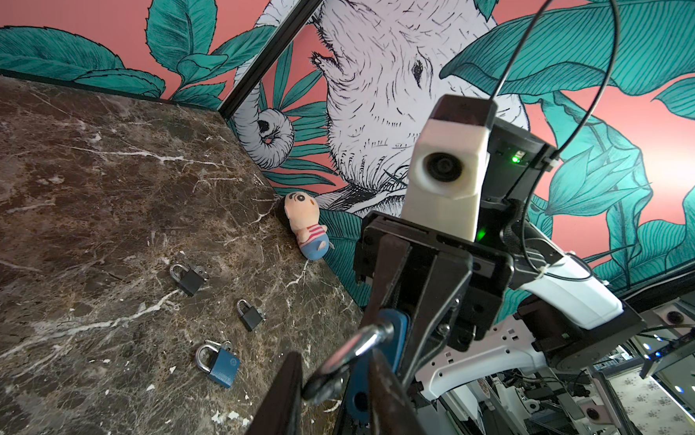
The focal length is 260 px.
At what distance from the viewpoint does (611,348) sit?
1.206 ft

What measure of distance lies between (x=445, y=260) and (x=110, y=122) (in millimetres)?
575

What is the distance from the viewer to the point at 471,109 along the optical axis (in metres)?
0.141

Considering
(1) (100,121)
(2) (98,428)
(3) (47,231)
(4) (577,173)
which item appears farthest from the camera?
(4) (577,173)

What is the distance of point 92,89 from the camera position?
0.447 meters

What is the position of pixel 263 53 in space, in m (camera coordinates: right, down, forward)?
(-0.242, -0.436, 0.726)

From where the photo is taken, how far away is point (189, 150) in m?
0.558

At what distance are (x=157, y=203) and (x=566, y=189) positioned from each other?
850 mm

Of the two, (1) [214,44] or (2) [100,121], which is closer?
(2) [100,121]

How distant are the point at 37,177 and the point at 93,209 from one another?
2.57 inches

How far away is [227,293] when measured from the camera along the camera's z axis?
44.1 centimetres

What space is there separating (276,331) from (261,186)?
37.3cm

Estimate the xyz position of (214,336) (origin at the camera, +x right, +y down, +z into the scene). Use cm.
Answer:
(-19.9, 16.5, 38.3)

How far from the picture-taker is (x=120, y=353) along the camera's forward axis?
28.6 cm

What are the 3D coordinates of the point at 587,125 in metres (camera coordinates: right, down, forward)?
(0.513, -0.185, 0.599)

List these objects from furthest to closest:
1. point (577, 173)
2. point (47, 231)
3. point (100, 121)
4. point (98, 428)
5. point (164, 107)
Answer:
point (577, 173)
point (164, 107)
point (100, 121)
point (47, 231)
point (98, 428)

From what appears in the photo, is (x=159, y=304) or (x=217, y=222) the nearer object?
(x=159, y=304)

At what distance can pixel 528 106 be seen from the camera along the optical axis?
0.617 metres

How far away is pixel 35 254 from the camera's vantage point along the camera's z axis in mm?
269

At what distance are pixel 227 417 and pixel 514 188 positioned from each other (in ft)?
1.357

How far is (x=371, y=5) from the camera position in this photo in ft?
2.154

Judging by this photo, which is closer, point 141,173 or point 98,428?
point 98,428

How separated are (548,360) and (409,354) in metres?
0.401
